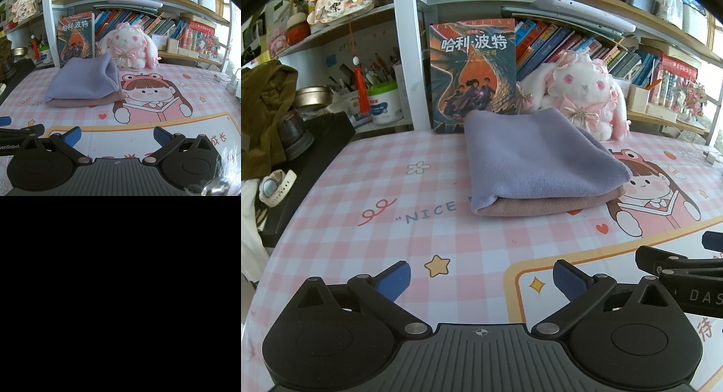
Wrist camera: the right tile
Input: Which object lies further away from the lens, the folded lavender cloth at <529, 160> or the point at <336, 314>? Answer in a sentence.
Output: Ranking the folded lavender cloth at <529, 160> and the point at <336, 314> by depth, the farther comes out as the folded lavender cloth at <529, 160>.
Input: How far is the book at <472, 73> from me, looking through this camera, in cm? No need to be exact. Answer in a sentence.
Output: The photo places the book at <472, 73> at a depth of 36 cm.
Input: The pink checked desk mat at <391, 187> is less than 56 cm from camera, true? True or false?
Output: True
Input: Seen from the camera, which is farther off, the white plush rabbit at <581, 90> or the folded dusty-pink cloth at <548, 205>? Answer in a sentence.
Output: When the white plush rabbit at <581, 90> and the folded dusty-pink cloth at <548, 205> are compared by camera distance, the farther is the white plush rabbit.
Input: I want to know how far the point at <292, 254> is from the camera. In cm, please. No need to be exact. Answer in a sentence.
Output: The camera sees the point at <292, 254> at a depth of 22 cm.
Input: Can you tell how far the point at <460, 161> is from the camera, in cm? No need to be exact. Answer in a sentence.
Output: The point at <460, 161> sits 35 cm from the camera.
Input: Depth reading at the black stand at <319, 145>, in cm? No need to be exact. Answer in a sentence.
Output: The z-distance from the camera to the black stand at <319, 145> is 35 cm.
